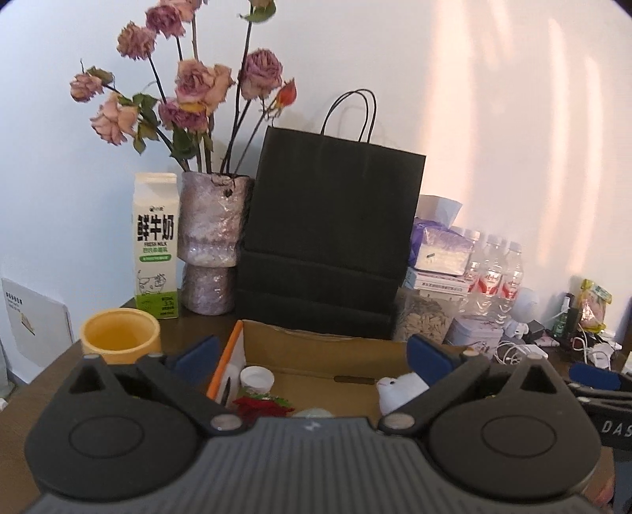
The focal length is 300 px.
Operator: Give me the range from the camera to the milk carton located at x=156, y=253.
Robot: About 407 mm
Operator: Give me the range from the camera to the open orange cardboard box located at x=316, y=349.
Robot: About 372 mm
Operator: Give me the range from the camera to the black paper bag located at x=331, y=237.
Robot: About 454 mm
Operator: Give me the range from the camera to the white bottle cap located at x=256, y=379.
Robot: About 332 mm
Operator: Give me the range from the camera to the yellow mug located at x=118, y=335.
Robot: About 296 mm
